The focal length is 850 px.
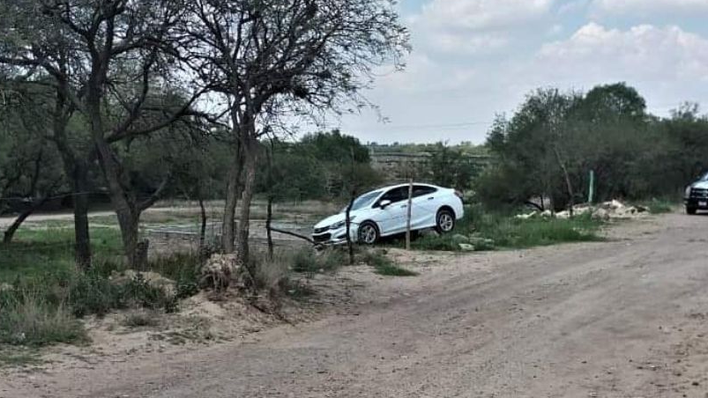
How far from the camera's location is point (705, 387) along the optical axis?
7514 millimetres

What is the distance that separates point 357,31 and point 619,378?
6291mm

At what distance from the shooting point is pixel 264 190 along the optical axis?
17648 millimetres

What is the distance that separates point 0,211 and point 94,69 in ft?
52.0

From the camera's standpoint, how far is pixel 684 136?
43925mm

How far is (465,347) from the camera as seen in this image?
370 inches

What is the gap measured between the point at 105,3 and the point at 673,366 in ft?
28.8

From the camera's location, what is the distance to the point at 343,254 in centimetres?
1806

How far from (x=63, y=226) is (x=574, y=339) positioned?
33105 mm

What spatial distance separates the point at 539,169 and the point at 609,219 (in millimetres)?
12504

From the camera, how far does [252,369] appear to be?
8.30 meters

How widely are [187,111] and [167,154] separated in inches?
144

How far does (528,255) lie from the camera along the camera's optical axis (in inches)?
767

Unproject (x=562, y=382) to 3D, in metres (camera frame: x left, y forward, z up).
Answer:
(-1.91, 7.79, -1.68)

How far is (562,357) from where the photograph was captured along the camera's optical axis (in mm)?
8861

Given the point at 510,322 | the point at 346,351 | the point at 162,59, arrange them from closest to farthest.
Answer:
the point at 346,351, the point at 510,322, the point at 162,59

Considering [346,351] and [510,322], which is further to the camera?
[510,322]

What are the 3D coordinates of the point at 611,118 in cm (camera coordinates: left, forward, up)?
(-1319, 4369, 413)

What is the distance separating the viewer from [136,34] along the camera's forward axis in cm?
1297

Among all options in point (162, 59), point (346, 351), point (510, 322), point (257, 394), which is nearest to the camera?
point (257, 394)

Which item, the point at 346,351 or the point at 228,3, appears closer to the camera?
the point at 346,351

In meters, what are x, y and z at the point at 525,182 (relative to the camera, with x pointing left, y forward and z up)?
(-8.60, 42.63, 0.82)

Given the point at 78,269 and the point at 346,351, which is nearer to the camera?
the point at 346,351
